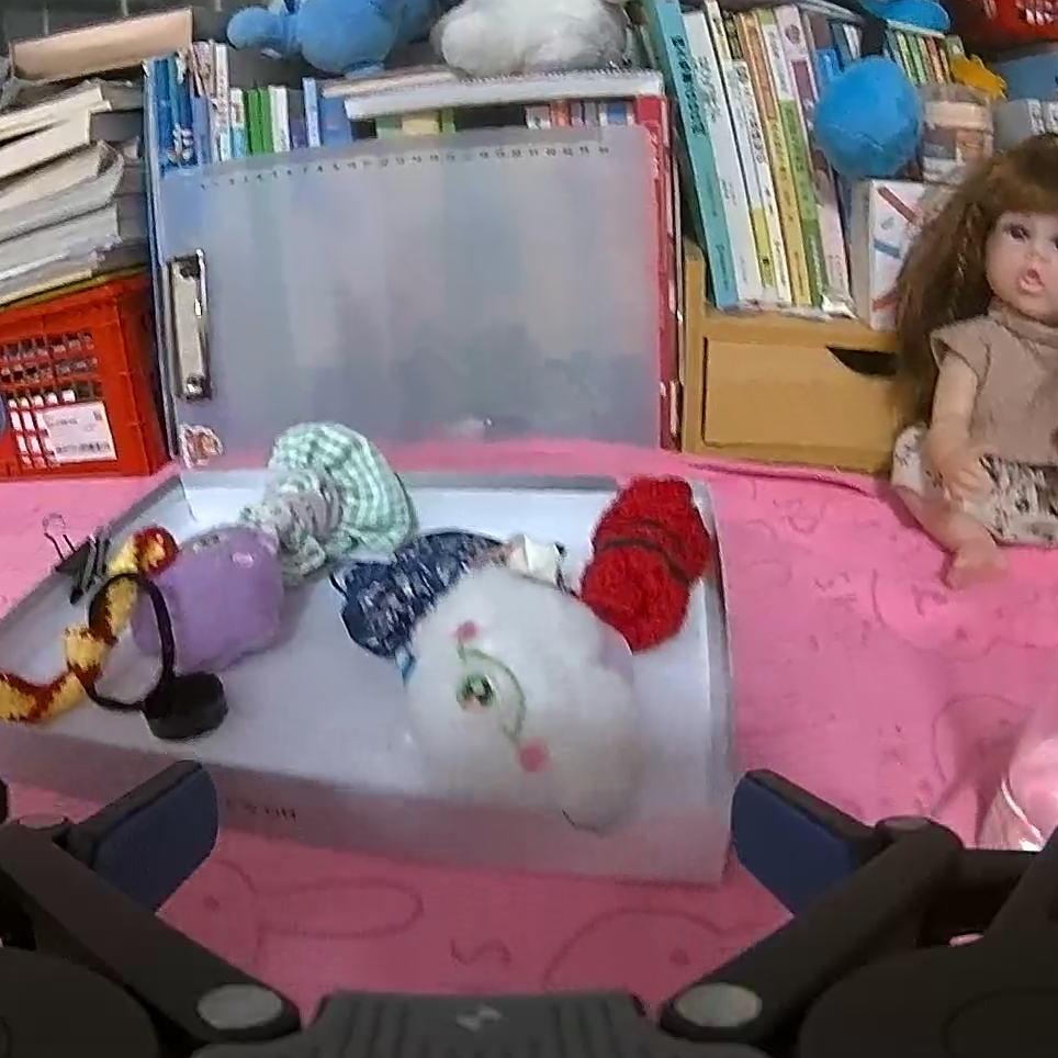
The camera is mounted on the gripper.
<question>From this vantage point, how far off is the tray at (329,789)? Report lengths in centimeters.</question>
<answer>22.9 cm</answer>
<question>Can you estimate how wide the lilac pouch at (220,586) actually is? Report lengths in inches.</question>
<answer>2.0 in</answer>
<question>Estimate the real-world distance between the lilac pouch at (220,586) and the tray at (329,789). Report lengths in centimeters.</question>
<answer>13.2 cm</answer>
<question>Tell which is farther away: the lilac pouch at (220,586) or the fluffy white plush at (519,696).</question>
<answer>The lilac pouch</answer>
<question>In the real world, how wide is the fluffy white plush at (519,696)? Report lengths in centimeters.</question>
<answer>7.3 cm</answer>
